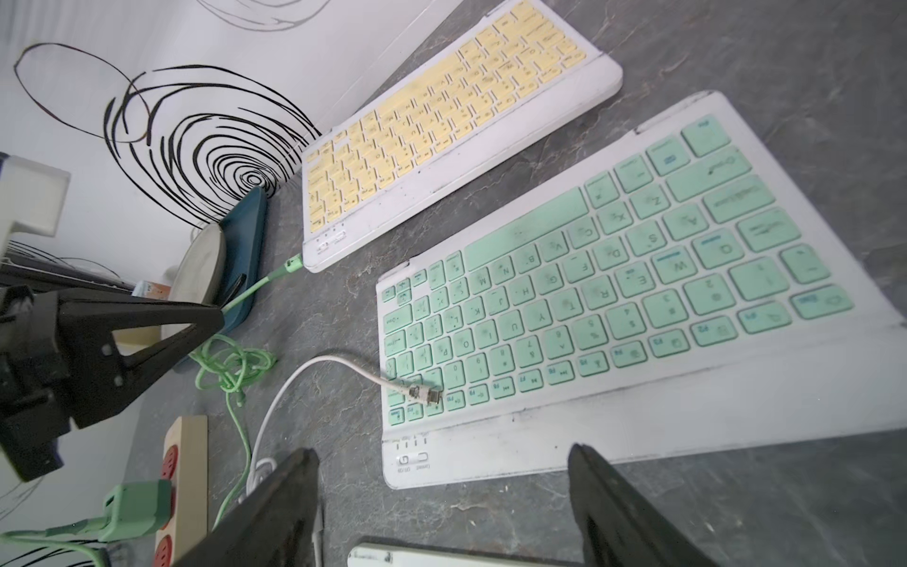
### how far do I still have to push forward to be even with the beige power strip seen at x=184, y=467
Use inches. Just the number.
6.6

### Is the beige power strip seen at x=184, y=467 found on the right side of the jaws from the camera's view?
no

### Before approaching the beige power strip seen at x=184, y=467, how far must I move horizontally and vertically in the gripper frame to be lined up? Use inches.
left 11.6, then down 9.6

